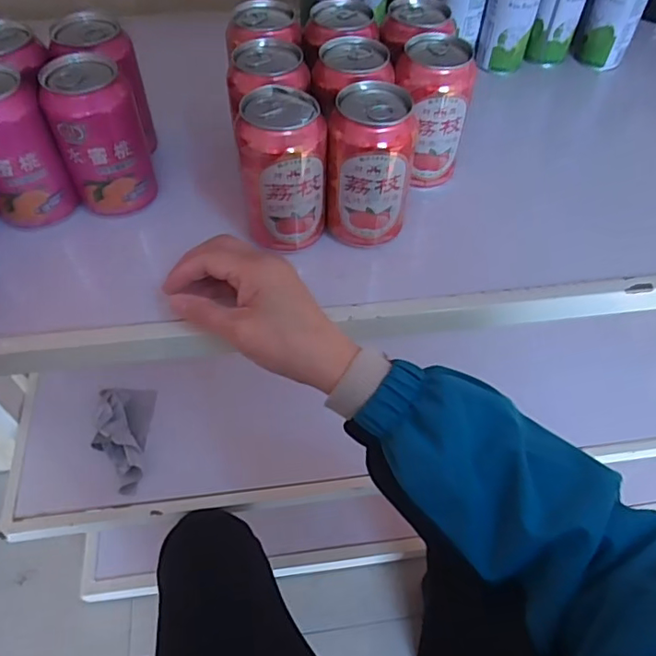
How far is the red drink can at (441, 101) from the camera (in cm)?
46.9
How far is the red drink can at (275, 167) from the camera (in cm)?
41.9
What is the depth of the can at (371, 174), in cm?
42.4
